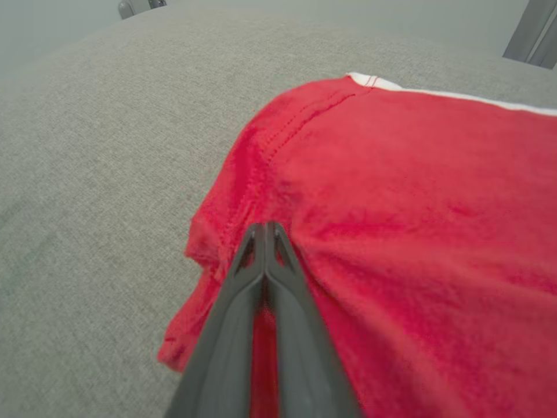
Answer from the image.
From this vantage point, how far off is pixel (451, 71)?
23.0 cm
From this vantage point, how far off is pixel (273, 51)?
26.7 cm
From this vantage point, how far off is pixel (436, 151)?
11.1 cm
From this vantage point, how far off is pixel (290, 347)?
6.2 cm
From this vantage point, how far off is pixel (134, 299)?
13.3 cm
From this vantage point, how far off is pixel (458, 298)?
8.7 cm
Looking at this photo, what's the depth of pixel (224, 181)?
11.1 cm
